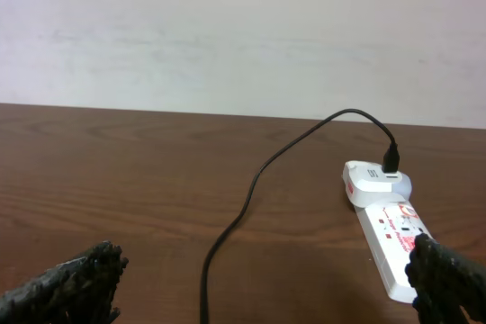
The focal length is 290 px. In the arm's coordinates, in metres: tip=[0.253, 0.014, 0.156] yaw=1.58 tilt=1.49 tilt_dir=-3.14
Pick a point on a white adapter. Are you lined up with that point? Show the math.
White adapter: pixel (379, 190)
Spot straight below the gripper: below the image
Gap right in the image ≈ 0.140 m
Gap up in the image ≈ 0.208 m
Image right, in the arm's axes = (cos(yaw), sin(yaw)) = (cos(1.58), sin(1.58)) = (-0.009, 1.000)
Image up, in the arm's axes = (-sin(yaw), cos(yaw)) = (-1.000, -0.009)
Move = gap right × image right + gap up × image up = 0.140 × (-0.009, 1.000) + 0.208 × (-1.000, -0.009) = (-0.209, 0.138) m
New position = tip + move = (0.253, 0.014) + (-0.209, 0.138) = (0.044, 0.152) m
Distance to move = √((-0.209)² + 0.138²) = 0.250 m
Lined up (within 0.02 m)? 0.250 ≥ 0.02, so no
